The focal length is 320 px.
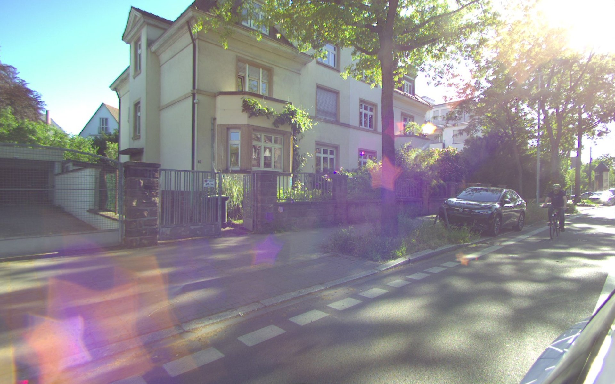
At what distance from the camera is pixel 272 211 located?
31.2ft

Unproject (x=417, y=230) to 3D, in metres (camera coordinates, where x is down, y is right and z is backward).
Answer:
(1.08, 3.07, -8.56)

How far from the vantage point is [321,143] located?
1831 cm

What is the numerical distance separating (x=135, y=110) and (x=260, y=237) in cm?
1313

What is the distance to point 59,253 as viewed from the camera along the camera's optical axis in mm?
6201

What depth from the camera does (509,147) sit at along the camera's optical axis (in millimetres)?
26206

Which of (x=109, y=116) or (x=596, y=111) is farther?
(x=109, y=116)

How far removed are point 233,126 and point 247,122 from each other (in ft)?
2.24

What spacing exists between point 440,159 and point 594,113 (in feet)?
73.2

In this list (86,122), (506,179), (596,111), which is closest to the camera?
(506,179)

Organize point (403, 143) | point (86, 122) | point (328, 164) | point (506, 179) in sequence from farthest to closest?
point (86, 122) → point (506, 179) → point (403, 143) → point (328, 164)

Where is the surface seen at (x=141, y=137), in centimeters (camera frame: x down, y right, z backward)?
(-250, -828, -1623)

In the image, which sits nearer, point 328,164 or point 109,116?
point 328,164

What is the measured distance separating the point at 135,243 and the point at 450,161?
2386cm

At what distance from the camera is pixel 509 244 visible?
8.83m

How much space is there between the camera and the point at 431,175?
17617 millimetres

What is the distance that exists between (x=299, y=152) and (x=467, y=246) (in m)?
10.1

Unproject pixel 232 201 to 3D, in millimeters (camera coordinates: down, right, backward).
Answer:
(469, -2698, -12136)

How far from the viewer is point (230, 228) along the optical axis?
10268 millimetres

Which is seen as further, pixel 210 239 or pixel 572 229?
pixel 572 229

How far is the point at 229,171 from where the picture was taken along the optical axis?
42.1 feet

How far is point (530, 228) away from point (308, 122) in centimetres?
1116

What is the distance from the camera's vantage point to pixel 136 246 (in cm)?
689
